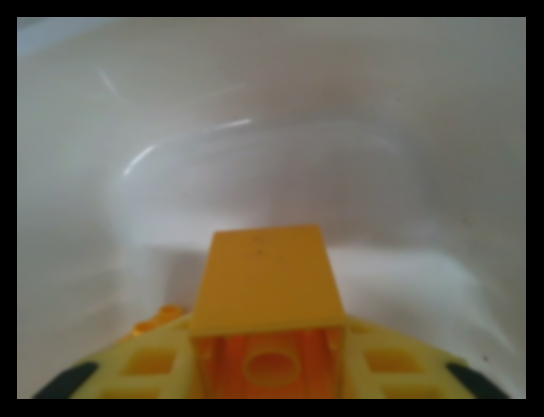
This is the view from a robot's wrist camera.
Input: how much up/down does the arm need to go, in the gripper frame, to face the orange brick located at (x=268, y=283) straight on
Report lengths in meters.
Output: up 0.023
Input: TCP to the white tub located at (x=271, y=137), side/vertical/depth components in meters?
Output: left 0.000, up 0.046, forward 0.050
